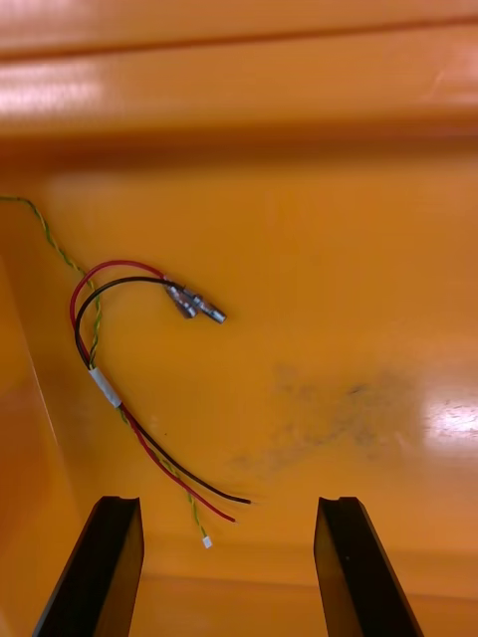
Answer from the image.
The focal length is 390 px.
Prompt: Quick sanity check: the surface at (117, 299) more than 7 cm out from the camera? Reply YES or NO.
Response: YES

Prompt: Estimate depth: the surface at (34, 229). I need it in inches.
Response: 6.7 in

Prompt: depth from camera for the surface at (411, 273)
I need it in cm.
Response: 16.1 cm

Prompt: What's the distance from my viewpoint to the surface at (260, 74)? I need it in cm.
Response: 8.2 cm

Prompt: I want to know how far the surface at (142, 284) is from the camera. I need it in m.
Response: 0.175 m

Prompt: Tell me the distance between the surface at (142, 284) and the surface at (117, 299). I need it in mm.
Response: 15 mm

